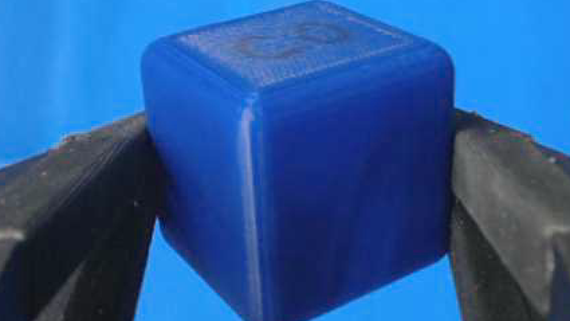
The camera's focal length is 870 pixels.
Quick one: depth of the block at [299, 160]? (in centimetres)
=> 11.6 cm
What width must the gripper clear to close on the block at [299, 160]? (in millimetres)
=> 45 mm
